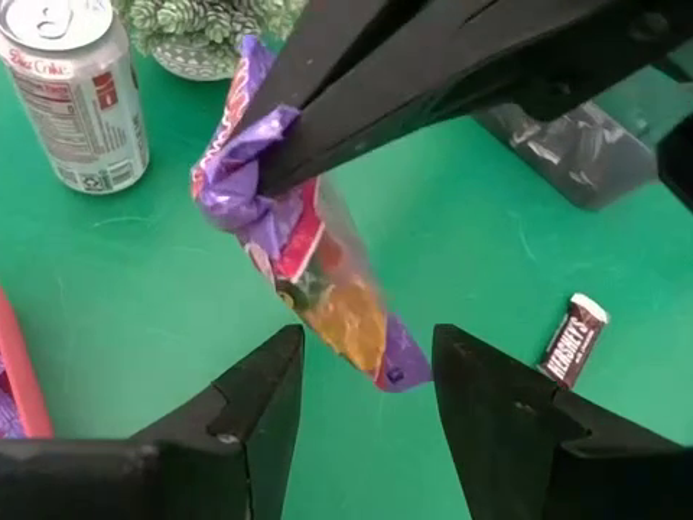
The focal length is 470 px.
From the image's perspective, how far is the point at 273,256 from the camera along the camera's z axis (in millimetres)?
86

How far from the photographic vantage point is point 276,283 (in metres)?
0.086

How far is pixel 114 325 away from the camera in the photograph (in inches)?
11.13

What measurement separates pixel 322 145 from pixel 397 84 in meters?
0.015

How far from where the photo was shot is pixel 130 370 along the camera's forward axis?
0.901 feet

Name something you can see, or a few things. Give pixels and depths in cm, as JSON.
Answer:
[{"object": "purple packet", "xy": [311, 252], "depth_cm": 9.1}, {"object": "can", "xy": [75, 93], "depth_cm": 23.1}]

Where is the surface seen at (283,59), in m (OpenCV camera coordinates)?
(-0.011, -0.034, 0.080)

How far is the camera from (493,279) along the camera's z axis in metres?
0.376

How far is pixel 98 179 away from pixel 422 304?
0.789 ft

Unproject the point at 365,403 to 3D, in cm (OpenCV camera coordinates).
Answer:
(1.2, 9.4, 30.6)

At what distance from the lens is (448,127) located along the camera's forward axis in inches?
17.08

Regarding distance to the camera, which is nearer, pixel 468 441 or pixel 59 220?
pixel 468 441

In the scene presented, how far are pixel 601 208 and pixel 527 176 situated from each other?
0.066 metres

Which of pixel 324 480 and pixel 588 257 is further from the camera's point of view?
pixel 588 257

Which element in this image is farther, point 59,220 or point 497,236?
point 497,236

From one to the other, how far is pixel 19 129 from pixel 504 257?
1.255 ft

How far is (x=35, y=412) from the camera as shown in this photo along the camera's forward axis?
222 millimetres

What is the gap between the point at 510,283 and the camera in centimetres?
37.8
